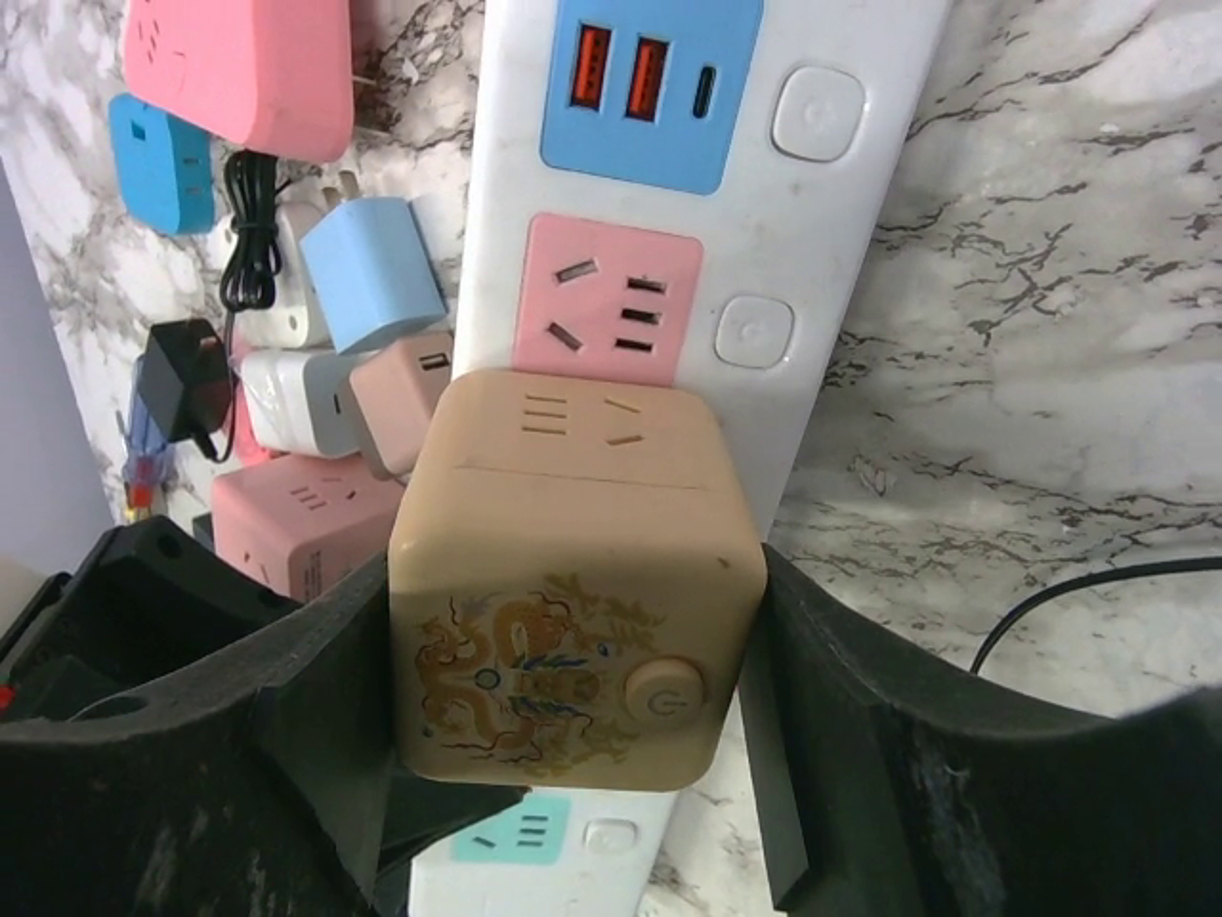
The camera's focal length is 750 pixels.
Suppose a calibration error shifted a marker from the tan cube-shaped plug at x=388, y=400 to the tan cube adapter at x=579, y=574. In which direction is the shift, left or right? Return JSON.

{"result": "right"}

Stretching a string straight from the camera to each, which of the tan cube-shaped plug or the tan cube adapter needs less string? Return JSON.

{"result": "the tan cube adapter"}

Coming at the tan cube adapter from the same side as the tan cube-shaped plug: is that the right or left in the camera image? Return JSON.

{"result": "left"}

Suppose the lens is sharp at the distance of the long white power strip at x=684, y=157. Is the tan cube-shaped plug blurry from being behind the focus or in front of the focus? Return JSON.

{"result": "behind the focus"}

